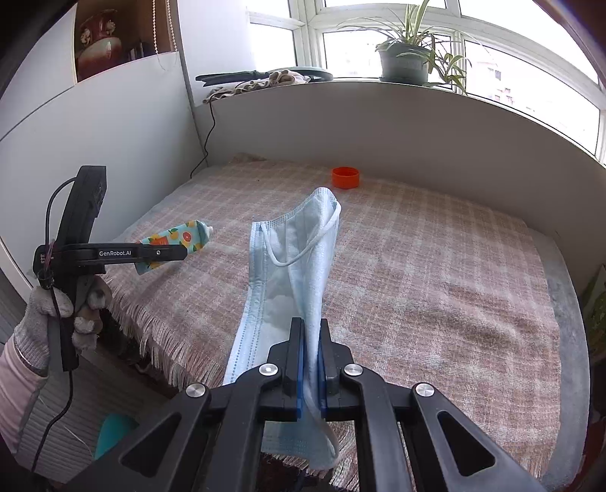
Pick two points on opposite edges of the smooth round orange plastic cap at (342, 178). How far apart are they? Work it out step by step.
Real span: about 4.5 cm
Endpoints: (331, 178), (359, 178)
Apparent span = 359 - 331 = 28 px
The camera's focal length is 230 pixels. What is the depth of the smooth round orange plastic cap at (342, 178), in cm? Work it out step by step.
Distance from the camera = focal length * real span / apparent span = 230 * 4.5 / 28 = 37.0 cm
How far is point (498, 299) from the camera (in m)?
0.184
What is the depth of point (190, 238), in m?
0.269
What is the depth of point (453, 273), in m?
0.218
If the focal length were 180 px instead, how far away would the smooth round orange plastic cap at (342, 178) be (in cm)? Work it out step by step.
Distance from the camera = focal length * real span / apparent span = 180 * 4.5 / 28 = 28.9 cm
